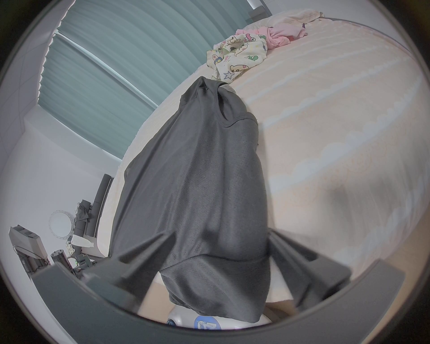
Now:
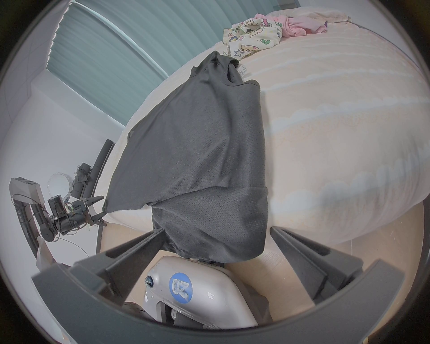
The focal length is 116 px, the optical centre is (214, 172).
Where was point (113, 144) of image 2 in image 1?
[111, 178]
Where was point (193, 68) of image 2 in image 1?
[182, 95]
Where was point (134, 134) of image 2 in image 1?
[130, 172]
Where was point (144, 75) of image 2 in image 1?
[134, 107]
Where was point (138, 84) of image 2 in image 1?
[129, 117]
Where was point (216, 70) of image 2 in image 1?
[206, 97]
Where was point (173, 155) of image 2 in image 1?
[176, 208]
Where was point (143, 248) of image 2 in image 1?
on the gripper
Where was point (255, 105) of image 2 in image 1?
moved
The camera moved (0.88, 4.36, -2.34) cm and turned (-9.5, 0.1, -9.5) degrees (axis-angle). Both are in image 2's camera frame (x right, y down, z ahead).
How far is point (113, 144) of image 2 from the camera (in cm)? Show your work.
In image 1: (111, 178)
Lens distortion: too large to triangulate
Depth by eye ≈ 181.1 cm
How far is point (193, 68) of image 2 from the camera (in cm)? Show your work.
In image 1: (182, 95)
Lens distortion: too large to triangulate
Depth by eye ≈ 34.7 cm
